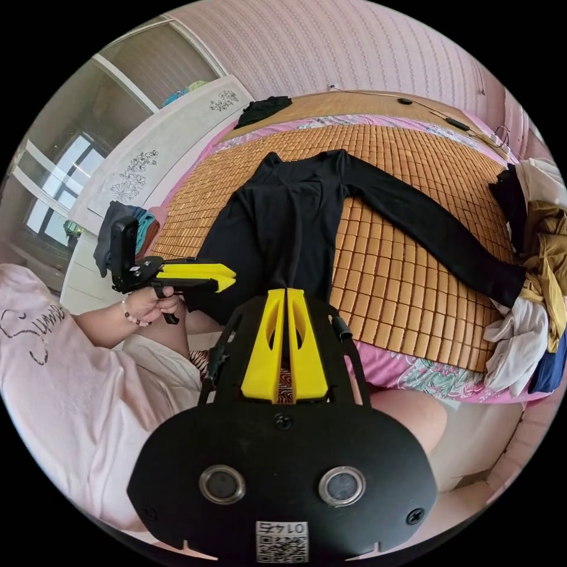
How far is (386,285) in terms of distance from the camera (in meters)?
0.261

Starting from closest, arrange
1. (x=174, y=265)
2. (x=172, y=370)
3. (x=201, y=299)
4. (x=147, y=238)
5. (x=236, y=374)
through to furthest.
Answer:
(x=236, y=374) < (x=174, y=265) < (x=172, y=370) < (x=201, y=299) < (x=147, y=238)

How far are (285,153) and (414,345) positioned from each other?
715 mm

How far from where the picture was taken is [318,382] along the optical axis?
5.9 centimetres

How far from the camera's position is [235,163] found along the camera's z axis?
2.164 feet

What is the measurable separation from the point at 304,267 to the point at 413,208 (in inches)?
11.11

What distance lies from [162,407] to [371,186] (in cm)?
61.0

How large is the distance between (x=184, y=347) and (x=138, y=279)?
0.893 feet

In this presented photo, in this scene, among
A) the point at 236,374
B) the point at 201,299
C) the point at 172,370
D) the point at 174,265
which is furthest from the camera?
the point at 201,299

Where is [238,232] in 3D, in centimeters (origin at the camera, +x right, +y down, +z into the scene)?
(-11.8, -13.6, 42.3)

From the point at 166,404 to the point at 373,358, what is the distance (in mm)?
339

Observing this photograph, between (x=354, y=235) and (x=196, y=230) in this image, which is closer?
(x=354, y=235)

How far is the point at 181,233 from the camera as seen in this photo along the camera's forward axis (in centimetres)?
58.5

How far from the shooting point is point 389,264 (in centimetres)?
27.1

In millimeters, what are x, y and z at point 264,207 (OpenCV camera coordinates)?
(-47, -195, 403)

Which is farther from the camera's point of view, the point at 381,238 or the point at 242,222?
the point at 242,222

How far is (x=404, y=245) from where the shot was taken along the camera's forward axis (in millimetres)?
272

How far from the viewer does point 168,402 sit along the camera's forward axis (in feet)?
0.605

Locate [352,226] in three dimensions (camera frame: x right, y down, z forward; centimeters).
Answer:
(14.6, -12.1, 32.7)

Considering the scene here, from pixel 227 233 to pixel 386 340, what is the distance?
0.446 m

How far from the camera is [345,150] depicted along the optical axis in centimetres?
42.3

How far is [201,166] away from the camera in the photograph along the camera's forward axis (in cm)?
85.3

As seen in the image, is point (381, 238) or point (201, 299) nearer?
point (381, 238)
